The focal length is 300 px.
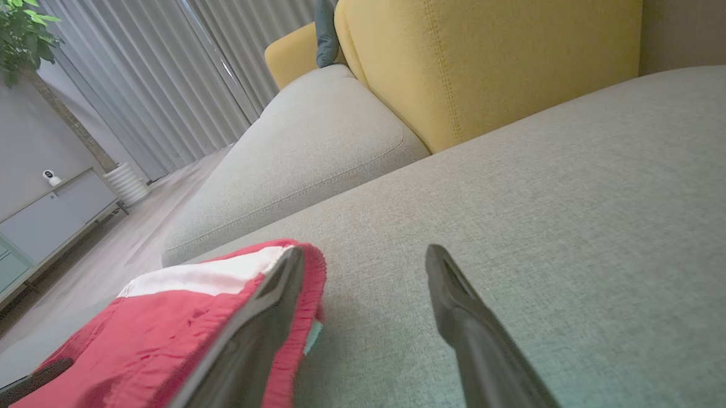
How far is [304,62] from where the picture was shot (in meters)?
2.529

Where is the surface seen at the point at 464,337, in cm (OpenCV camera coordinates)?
(2.6, 3.4, 7.4)

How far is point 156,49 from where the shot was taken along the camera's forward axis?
321.3 centimetres

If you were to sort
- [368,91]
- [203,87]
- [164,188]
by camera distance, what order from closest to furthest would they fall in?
[368,91]
[164,188]
[203,87]

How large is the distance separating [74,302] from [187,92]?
2.639 metres

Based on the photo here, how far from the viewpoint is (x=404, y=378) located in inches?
5.23

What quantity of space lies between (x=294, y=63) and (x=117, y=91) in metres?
2.271

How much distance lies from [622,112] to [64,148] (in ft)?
12.674

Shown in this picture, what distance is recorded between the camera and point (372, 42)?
81.7 centimetres

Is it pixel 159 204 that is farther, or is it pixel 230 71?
pixel 230 71

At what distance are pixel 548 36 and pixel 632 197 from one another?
320 millimetres

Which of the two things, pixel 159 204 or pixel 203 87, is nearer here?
pixel 159 204

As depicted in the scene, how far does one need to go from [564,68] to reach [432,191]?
1.030 ft

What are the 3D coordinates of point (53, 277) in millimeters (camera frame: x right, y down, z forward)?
(-2219, 520, 2041)

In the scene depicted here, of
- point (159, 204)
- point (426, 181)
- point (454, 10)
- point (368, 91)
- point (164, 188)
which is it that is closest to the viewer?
point (426, 181)

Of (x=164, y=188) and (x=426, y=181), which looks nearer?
(x=426, y=181)

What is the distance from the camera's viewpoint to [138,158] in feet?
12.005

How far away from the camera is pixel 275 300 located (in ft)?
0.266

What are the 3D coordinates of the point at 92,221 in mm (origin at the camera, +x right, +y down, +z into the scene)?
(-2187, 137, 2379)

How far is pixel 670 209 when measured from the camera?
156mm

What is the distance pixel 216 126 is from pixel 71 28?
160.9cm

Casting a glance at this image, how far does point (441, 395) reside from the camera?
0.121 m

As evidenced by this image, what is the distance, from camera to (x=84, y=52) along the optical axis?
3142mm
